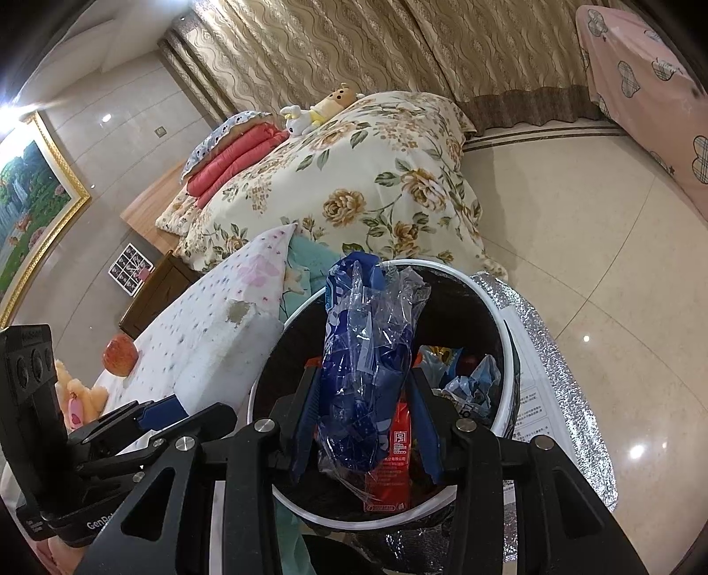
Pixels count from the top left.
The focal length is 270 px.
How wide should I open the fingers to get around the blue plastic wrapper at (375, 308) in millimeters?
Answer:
about 37 mm
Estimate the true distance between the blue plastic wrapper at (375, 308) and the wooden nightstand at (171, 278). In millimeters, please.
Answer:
about 1569 mm
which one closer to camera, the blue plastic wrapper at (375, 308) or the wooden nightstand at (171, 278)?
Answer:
the blue plastic wrapper
